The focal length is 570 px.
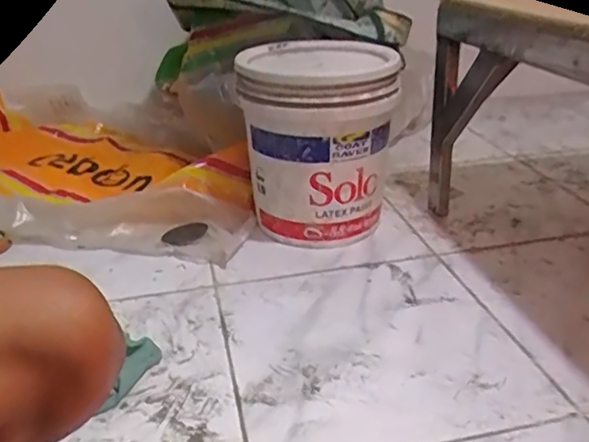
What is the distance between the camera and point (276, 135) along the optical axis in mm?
903

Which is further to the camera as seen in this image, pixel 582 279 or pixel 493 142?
pixel 493 142

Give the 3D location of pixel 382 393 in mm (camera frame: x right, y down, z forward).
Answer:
(109, 214, 711)

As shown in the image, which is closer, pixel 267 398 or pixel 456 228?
pixel 267 398

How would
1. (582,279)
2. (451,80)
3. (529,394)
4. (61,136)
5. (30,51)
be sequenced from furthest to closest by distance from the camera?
(30,51), (61,136), (582,279), (451,80), (529,394)

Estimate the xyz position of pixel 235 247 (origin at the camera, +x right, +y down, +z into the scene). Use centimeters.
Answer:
(-10.2, 4.6, 98.2)

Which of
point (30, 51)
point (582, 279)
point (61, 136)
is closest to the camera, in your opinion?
point (582, 279)

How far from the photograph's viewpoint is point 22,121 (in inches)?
54.36

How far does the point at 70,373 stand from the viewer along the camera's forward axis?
367 millimetres

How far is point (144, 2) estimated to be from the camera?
1.44 metres

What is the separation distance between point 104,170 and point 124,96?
28.8 centimetres

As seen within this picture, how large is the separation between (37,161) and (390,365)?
0.93m

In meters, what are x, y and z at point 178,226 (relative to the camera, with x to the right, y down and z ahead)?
(-0.209, 0.011, 1.035)

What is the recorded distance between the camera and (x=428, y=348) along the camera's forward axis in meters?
0.77

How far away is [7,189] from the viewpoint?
1.16 meters

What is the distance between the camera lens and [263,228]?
40.19 inches

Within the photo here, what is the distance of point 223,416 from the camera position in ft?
2.23

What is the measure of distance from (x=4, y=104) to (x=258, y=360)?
3.331 ft

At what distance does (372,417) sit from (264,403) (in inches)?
5.18

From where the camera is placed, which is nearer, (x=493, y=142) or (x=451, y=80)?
(x=451, y=80)

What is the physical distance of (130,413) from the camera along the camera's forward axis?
68.6cm

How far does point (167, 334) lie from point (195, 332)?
43 mm

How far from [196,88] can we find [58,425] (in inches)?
32.61
